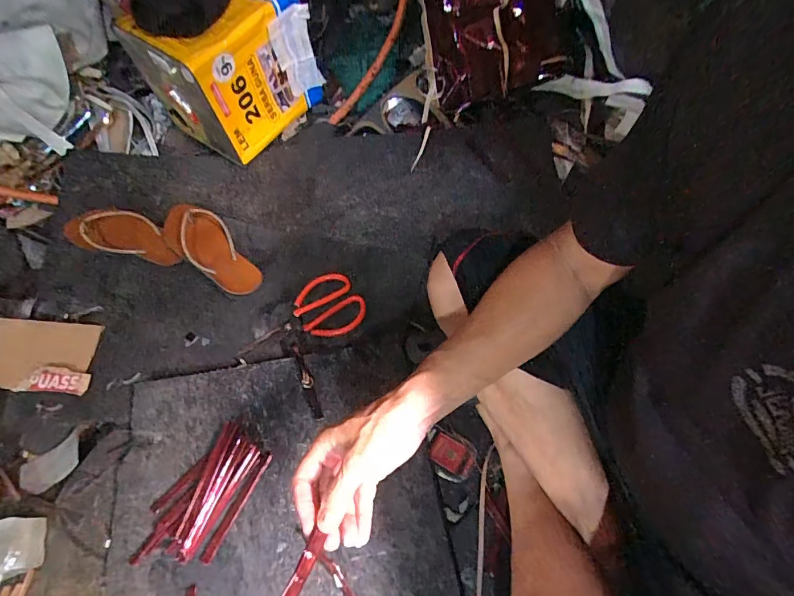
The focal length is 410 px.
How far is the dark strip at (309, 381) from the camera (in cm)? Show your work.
Opposite edges: (295, 343), (318, 420)
Real span across the line of sight ≈ 12.1 cm
Apparent span = √((318 − 295)² + (420 − 343)²) = 80 px
Depth = focal length × real span ÷ apparent span = 410 × 12.1 ÷ 80 = 62.0 cm
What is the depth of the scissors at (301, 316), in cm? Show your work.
Opposite edges: (238, 352), (361, 323)
Real span across the line of sight ≈ 21.2 cm
Apparent span = √((361 − 238)² + (352 − 323)²) = 126 px
Depth = focal length × real span ÷ apparent span = 410 × 21.2 ÷ 126 = 69.0 cm
